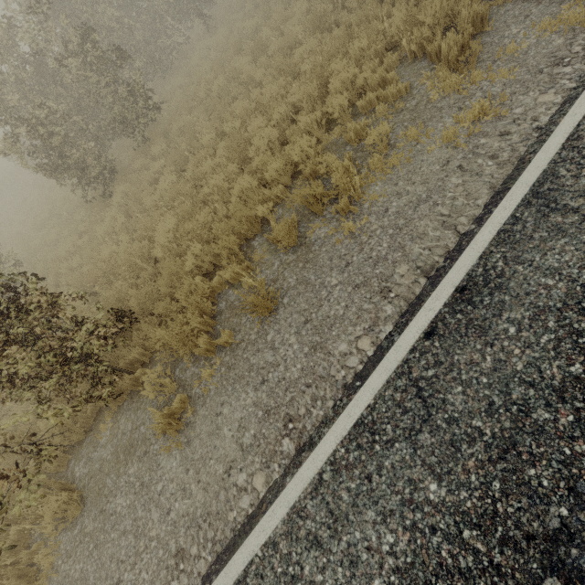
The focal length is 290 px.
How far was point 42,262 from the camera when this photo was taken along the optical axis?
10.6 meters

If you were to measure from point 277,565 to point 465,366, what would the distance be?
2547 mm

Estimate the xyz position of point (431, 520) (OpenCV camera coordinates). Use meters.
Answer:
(1.10, 1.80, 2.30)

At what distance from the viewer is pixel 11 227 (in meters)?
17.6

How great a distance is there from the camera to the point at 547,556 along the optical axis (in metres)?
1.92

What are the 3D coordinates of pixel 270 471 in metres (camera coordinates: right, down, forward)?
(-0.25, 2.02, 3.31)

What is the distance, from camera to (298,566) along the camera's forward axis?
263 centimetres

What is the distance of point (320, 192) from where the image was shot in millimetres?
4441

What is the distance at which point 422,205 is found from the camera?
13.1 ft

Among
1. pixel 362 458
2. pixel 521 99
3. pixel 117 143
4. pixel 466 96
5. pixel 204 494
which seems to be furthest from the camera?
pixel 117 143

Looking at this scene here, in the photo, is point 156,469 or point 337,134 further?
point 337,134

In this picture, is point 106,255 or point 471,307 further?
point 106,255

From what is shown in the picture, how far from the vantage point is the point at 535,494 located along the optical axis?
2.09 metres

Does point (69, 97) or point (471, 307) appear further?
point (69, 97)

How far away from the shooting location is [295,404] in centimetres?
356

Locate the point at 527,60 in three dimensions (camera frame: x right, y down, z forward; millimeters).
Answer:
(3417, -3364, 4246)

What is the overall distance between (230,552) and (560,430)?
324cm

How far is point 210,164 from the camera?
7.43 meters

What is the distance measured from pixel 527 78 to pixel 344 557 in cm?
620

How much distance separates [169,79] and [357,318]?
1723cm

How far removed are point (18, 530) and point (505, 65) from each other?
10606 mm

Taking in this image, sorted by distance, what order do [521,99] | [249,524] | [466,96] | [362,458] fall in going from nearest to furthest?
[362,458], [249,524], [521,99], [466,96]

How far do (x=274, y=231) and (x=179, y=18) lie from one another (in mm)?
16444
